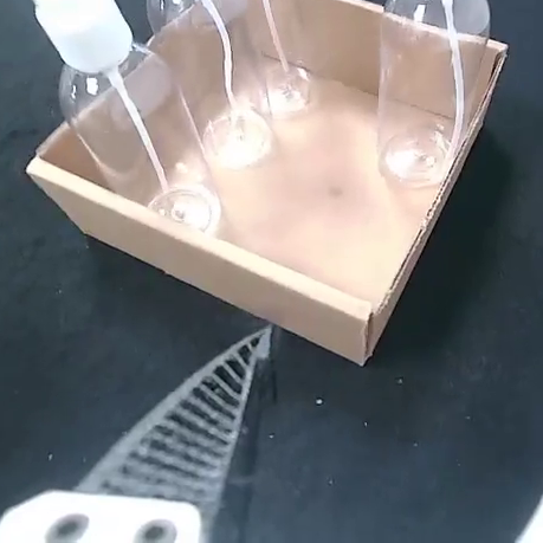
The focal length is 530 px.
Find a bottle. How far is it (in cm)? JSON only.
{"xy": [434, 23], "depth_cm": 19.9}
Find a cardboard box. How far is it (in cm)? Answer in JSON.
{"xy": [316, 247], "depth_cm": 25.4}
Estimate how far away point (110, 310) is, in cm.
24.2
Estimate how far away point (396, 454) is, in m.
0.209
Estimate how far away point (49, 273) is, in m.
0.252
